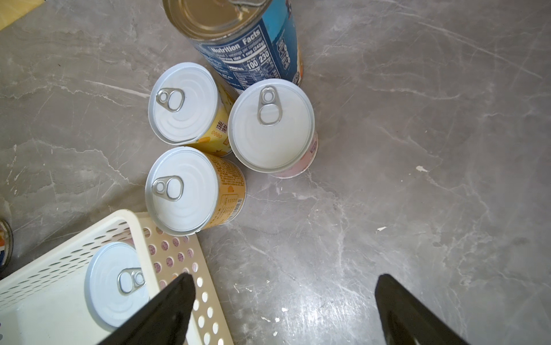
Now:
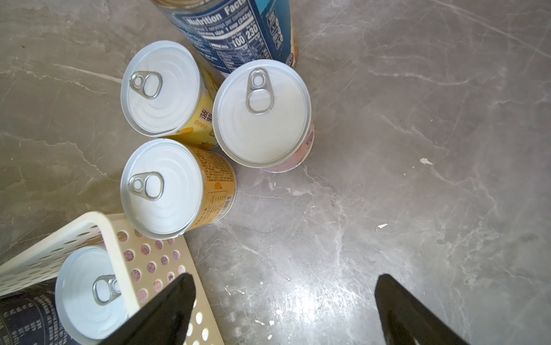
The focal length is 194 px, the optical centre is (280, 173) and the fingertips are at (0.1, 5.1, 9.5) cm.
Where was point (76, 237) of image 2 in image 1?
[105, 233]
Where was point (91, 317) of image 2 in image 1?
[114, 307]
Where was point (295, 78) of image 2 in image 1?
[300, 94]
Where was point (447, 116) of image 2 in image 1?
[440, 127]
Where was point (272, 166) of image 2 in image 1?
[280, 171]
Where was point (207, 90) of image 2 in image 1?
[223, 104]
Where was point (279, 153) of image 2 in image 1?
[286, 159]
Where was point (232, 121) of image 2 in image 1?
[245, 131]
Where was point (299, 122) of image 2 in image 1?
[303, 132]
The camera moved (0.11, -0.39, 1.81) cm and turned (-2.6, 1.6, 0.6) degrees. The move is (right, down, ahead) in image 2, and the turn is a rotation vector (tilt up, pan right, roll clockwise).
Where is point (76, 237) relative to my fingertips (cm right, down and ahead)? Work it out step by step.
Match in image 1: (105, 233)
Lens distortion: small
Without the rotation = (105, 233) rotated by (2.6, -1.6, -0.6) degrees = (98, 227)
Shift in x = 98 - 76 = 22 px
Pixels from centre = 98 - 280 = -182 px
Depth = (focal length * move right - pixels from centre * move ahead) / shift = (194 * 0.11 - (-182) * 1.81) / 22 = (21.34 - (-329.42)) / 22 = 350.76 / 22 = 15.9 cm
Right of the camera ~ -16.8 cm
Down from the camera ~ 4.9 cm
From the fingertips = (right, down, depth) - fingertips = (-16.8, 4.9, 15.9) - (0.1, 5.1, 9.5) = (-16.9, -0.2, 6.4) cm
If I closed now, would that point be between the fingertips? no
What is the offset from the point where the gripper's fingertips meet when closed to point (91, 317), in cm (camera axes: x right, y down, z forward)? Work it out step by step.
Match in image 1: (114, 307)
Lens distortion: small
Without the rotation = (114, 307) rotated by (2.6, -1.6, -0.6) degrees = (111, 299)
Shift in x = 111 - 91 = 20 px
Pixels from centre = 111 - 280 = -169 px
Depth = (focal length * move right - pixels from centre * move ahead) / shift = (194 * 0.11 - (-169) * 1.81) / 20 = (21.34 - (-305.89)) / 20 = 327.23 / 20 = 16.4 cm
Right of the camera ~ -16.0 cm
Down from the camera ~ 11.4 cm
From the fingertips = (right, down, depth) - fingertips = (-16.0, 11.4, 16.4) - (0.1, 5.1, 9.5) = (-16.1, 6.3, 6.9) cm
If I closed now, would that point be between the fingertips? no
